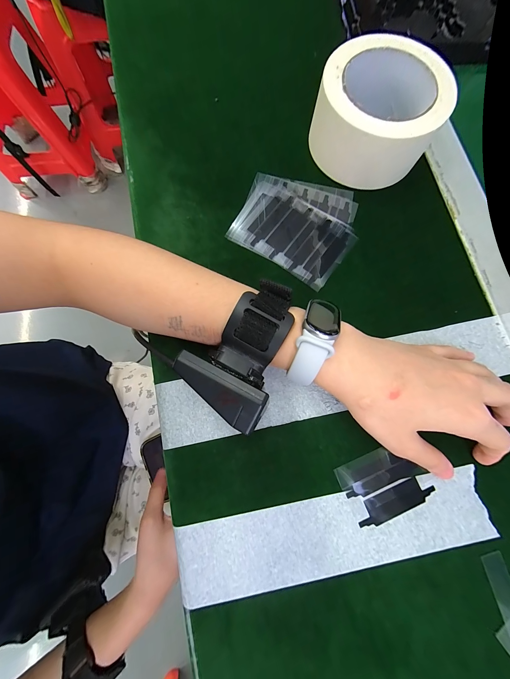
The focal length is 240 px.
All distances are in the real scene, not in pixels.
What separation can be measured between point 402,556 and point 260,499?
0.110 metres

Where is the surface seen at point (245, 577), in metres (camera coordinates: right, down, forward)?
(-0.007, 0.169, 0.173)

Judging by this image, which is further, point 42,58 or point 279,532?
point 42,58

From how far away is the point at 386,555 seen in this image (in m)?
0.178

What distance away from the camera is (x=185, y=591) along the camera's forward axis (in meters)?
0.171

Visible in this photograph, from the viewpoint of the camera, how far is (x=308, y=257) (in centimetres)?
22.7

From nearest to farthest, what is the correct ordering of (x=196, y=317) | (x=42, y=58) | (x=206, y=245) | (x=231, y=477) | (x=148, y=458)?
(x=196, y=317)
(x=231, y=477)
(x=206, y=245)
(x=148, y=458)
(x=42, y=58)

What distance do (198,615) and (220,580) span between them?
0.082 feet

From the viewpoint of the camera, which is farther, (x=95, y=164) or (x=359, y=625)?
(x=95, y=164)

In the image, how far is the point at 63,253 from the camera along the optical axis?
0.161 meters

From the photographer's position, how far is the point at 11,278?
149 millimetres

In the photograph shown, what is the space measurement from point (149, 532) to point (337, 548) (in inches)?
7.69

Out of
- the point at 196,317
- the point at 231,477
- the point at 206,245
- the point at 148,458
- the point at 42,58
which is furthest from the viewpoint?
the point at 42,58

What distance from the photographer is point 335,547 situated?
0.584ft

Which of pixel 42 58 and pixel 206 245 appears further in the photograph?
pixel 42 58

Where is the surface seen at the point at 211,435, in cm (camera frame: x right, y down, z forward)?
(-3.5, 7.6, 19.3)

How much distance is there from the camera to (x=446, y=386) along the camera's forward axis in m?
0.151

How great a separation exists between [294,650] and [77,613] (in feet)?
0.739

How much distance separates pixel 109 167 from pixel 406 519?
1430 millimetres

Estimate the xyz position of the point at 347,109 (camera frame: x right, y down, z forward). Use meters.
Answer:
(0.078, -0.194, 0.205)

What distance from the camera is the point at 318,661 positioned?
163 mm

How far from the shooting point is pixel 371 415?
0.152m

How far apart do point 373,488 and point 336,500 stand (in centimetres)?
3.0
